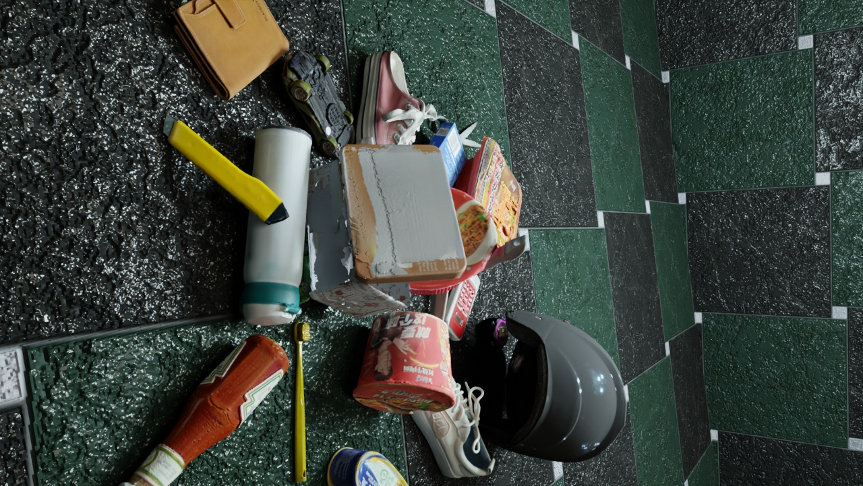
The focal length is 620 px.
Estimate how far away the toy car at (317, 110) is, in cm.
81.2
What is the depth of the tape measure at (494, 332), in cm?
113.5
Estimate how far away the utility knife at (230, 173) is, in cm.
66.1
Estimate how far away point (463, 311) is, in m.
1.059
